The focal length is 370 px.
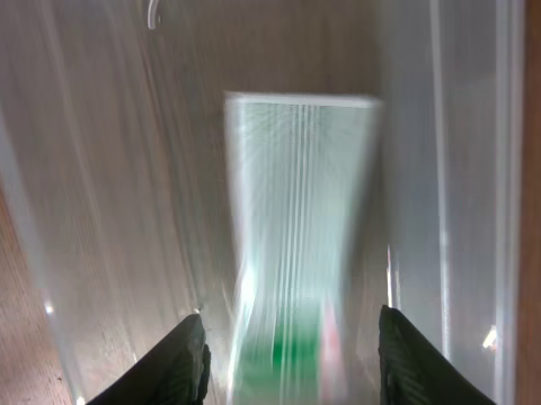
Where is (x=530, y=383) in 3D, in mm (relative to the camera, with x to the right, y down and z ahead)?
(161, 112, 222)

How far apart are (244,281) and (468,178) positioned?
132 mm

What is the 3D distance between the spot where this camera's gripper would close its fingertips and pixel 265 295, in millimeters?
97

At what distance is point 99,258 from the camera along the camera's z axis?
0.213 meters

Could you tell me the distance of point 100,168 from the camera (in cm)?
20.1

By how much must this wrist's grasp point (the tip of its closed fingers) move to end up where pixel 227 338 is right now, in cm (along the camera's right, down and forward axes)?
(-2.7, 4.5, 12.0)

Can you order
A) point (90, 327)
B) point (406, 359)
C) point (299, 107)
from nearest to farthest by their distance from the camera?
point (406, 359), point (299, 107), point (90, 327)

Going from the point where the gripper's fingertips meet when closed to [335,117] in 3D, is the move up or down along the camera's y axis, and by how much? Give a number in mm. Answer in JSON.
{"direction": "up", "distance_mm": 76}

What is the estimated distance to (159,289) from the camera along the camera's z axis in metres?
0.216

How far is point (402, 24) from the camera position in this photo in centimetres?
17.8

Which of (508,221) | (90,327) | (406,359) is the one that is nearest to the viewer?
(406,359)

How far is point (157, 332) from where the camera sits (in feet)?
0.730

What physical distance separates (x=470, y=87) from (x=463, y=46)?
20 millimetres

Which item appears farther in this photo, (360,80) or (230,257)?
(230,257)

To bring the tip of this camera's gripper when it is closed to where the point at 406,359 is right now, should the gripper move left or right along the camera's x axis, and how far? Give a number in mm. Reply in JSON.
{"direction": "right", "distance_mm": 25}

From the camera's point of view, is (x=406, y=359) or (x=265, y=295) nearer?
(x=406, y=359)

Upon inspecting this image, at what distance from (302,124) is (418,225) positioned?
0.087m

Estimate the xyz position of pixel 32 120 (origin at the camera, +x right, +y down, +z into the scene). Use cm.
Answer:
(-12.8, -4.4, 19.6)

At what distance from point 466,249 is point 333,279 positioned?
0.078 metres

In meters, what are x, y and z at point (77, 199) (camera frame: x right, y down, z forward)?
(-0.108, -0.002, 0.205)

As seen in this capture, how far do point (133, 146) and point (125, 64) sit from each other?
0.138ft

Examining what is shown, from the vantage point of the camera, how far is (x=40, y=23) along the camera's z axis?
0.185m

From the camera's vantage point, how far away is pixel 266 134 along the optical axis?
177mm

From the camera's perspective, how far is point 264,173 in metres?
0.180

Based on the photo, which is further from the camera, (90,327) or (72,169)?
(90,327)

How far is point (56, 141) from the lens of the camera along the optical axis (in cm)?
19.8
